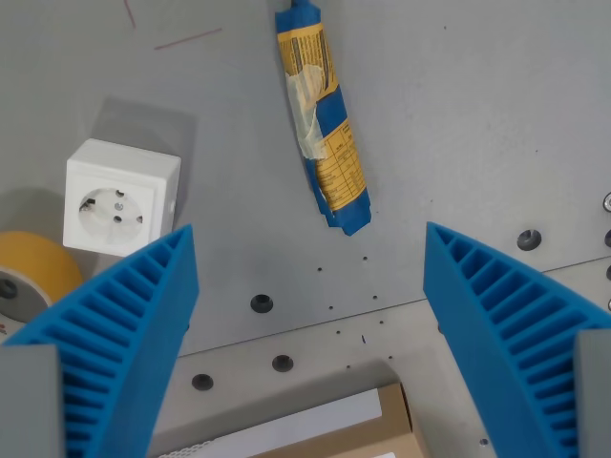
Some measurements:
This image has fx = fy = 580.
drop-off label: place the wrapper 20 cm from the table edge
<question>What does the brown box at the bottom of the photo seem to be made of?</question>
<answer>It seems to be made of cardboard.</answer>
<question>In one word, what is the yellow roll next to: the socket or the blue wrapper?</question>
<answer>socket</answer>
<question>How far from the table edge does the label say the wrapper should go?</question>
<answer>20 cm</answer>
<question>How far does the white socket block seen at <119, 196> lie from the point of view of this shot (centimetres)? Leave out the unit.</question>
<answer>38</answer>
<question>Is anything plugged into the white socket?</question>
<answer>no, it's empty</answer>
